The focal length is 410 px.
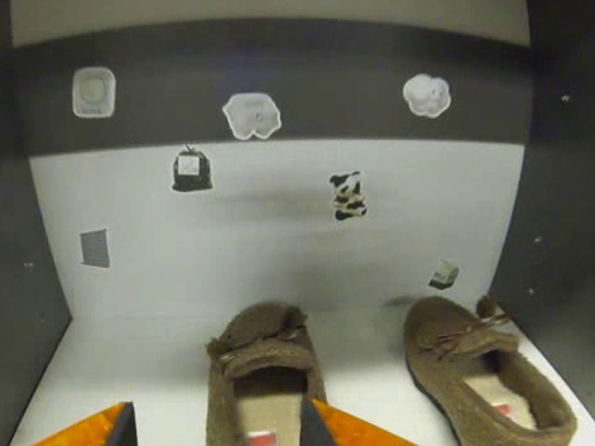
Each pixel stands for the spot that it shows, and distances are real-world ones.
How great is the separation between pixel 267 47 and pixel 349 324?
0.313 meters

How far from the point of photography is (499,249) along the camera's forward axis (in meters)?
0.438

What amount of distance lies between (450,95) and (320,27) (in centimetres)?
13.8

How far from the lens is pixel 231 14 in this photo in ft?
0.920

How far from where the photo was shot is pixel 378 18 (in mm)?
300

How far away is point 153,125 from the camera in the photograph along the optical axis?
312 millimetres

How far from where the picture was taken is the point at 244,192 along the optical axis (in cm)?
35.5

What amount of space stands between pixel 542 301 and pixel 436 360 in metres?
0.165

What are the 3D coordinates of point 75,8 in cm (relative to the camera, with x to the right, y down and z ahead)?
(-16.8, -20.5, 24.9)

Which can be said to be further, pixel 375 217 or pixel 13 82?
pixel 375 217

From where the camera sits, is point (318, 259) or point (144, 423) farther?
point (318, 259)

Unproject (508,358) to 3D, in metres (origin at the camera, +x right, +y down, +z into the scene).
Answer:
(0.172, 0.115, 0.272)

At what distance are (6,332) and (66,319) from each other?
0.416 feet

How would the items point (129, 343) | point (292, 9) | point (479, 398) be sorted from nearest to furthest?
point (479, 398) < point (292, 9) < point (129, 343)

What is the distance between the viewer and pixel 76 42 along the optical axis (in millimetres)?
263

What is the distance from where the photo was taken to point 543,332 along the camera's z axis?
0.348 meters

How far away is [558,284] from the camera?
0.334 m

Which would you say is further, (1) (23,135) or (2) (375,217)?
(2) (375,217)

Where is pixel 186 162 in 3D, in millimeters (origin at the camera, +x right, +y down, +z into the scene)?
(-93, -60, 332)

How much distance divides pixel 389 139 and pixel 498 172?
5.38 inches

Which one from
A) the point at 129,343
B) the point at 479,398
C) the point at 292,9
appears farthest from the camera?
the point at 129,343

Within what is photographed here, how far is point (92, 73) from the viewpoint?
0.280m

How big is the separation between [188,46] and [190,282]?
0.253 metres
